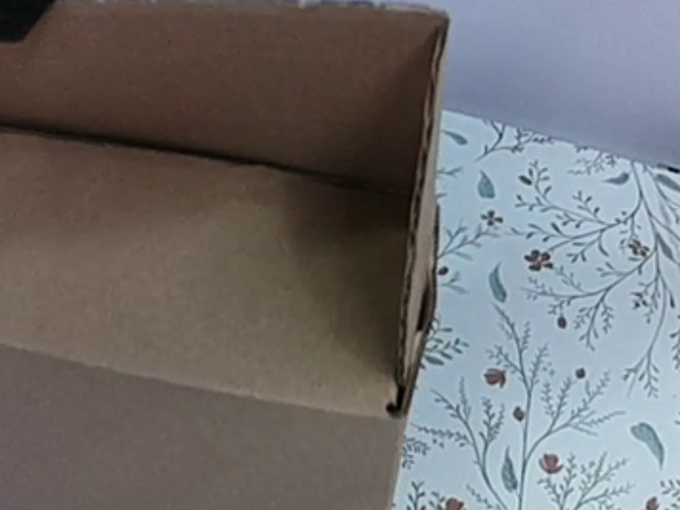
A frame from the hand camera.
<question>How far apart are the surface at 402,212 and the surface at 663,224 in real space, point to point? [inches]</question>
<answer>14.2</answer>
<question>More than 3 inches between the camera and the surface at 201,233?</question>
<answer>Yep.</answer>
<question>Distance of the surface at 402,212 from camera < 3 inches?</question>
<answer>Nope.</answer>
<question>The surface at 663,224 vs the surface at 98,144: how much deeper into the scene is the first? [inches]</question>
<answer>10.7</answer>
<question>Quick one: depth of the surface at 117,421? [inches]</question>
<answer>5.5</answer>
